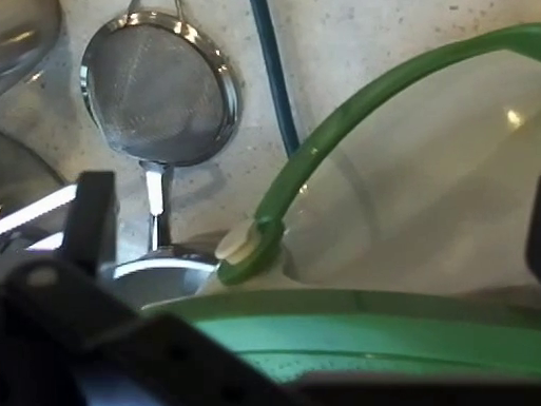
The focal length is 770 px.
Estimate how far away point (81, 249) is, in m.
0.127
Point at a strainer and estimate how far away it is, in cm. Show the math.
Position in the image: (157, 77)
Endpoints: (102, 132), (233, 74)
Size in pixels = √((233 - 102)² + (132 - 74)²) = 143 px
Physical size ≈ 8.7 cm
Distance = focal length × physical size / size in pixels = 770 × 8.7 / 143 = 46.8 cm
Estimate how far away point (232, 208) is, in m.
0.496
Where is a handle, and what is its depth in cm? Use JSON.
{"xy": [157, 172], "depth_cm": 49.7}
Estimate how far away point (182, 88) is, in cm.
44.5
